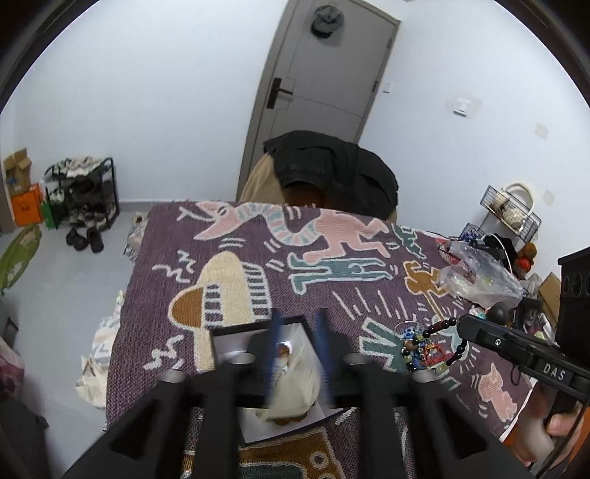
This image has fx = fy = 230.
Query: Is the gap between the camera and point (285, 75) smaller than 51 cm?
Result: Nope.
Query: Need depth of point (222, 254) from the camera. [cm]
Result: 36.6
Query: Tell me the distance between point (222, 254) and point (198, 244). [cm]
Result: 4.8
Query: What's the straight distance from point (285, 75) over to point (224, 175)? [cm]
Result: 86.9
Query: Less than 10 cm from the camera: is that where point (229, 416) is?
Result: Yep.
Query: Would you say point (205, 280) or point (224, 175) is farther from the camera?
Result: point (224, 175)
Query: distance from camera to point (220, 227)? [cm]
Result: 41.5
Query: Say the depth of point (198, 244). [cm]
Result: 36.8
